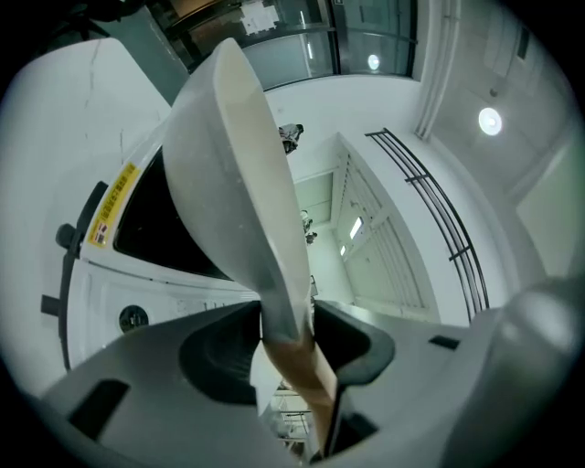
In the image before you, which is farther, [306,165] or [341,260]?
[341,260]

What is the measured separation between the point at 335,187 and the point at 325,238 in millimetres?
2641

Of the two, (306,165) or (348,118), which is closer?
(348,118)

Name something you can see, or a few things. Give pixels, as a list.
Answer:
- pan (228,164)
- handle (303,366)

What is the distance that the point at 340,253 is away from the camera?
5869 millimetres

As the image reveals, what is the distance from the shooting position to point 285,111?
2.007 metres

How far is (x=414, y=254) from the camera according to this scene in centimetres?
155.7

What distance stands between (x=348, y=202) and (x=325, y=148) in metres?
1.882

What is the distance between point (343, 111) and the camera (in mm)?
2114

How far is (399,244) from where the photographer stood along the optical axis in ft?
6.960

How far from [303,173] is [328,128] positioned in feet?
4.187

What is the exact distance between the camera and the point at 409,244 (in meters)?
1.639

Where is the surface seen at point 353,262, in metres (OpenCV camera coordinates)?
(2.486, 1.166, 5.139)

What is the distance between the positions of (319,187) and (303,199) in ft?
2.306

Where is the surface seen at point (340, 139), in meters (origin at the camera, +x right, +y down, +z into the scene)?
(1.120, -2.119, 2.652)

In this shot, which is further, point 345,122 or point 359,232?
point 359,232

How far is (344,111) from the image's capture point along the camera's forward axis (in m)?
2.128

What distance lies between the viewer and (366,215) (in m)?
3.086
